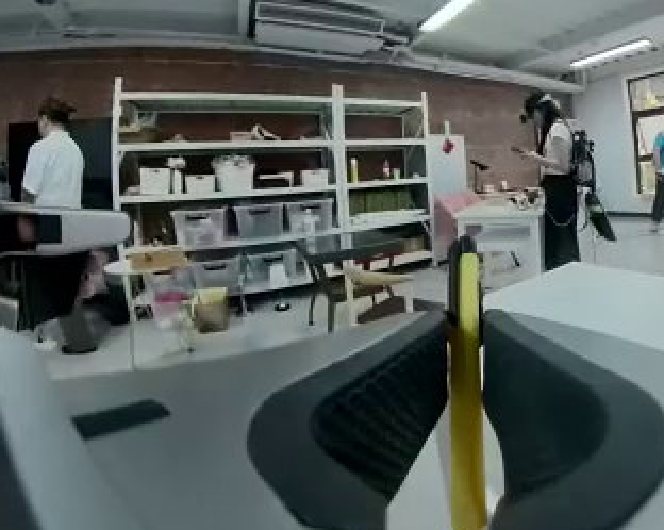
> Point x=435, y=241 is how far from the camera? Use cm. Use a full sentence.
From the viewpoint of this photo, point x=435, y=241 is 348.7 cm away.
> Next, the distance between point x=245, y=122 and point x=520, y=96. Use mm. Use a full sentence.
Point x=520, y=96 lies at a distance from point x=245, y=122 of about 4109 mm.
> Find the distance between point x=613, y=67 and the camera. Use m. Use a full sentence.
The estimated depth of point x=613, y=67 from the camera is 3.140 m.
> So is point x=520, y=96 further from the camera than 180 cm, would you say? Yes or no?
yes
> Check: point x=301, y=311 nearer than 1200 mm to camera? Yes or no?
no
